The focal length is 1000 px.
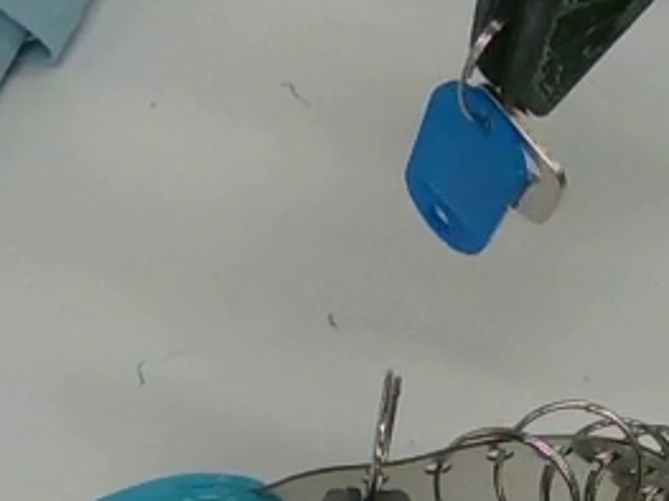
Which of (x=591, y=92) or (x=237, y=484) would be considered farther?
(x=591, y=92)

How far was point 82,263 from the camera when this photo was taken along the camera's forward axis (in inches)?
14.70

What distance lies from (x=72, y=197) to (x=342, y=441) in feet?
0.495

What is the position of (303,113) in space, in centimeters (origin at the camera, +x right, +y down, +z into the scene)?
(-1.2, -5.3, 40.4)

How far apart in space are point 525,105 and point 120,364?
0.226m

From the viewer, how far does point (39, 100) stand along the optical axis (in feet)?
1.395

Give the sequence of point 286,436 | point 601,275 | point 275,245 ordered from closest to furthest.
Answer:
point 286,436 → point 601,275 → point 275,245

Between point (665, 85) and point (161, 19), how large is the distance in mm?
212

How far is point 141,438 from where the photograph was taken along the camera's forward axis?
32.8 centimetres

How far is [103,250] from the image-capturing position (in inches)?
14.79

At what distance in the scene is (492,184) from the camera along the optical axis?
159 mm

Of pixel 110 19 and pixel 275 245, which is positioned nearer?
pixel 275 245

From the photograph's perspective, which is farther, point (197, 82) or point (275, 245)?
point (197, 82)

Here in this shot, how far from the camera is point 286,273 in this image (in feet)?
1.181

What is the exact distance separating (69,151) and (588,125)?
0.203m

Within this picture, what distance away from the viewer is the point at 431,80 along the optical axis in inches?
15.98

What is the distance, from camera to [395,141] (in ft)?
1.280

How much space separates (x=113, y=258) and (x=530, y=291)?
153mm

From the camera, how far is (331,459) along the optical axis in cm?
31.5

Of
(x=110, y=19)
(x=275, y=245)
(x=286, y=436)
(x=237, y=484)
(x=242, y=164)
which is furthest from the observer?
(x=110, y=19)

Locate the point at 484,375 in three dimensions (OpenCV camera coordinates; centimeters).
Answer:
(5.0, 4.2, 32.6)

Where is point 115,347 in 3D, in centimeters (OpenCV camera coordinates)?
(-7.6, 3.4, 35.0)

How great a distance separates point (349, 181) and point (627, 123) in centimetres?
10.8
